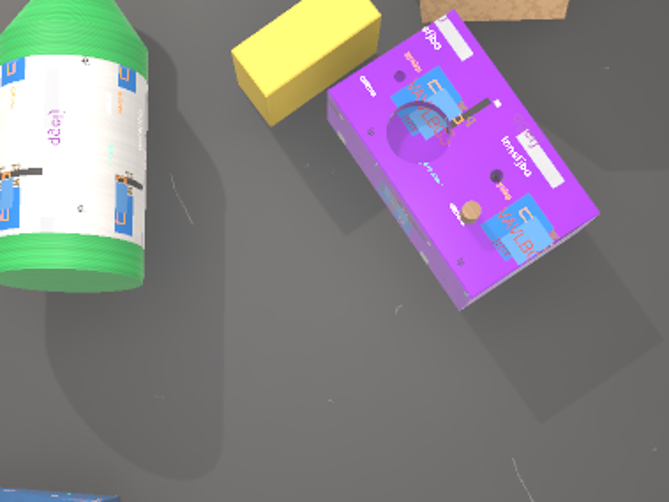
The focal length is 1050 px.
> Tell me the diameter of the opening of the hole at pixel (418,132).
approximately 29 millimeters
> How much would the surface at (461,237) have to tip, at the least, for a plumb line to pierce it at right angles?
approximately 0 degrees
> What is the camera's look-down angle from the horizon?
approximately 79 degrees
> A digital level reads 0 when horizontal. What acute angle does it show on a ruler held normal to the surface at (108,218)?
approximately 46 degrees
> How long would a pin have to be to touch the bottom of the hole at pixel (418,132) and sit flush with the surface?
approximately 7 millimeters
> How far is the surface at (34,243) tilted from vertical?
approximately 80 degrees
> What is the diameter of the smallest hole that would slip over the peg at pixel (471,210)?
approximately 8 millimeters
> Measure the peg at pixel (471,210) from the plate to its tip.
approximately 10 millimeters
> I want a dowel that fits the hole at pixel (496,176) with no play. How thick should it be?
approximately 6 millimeters
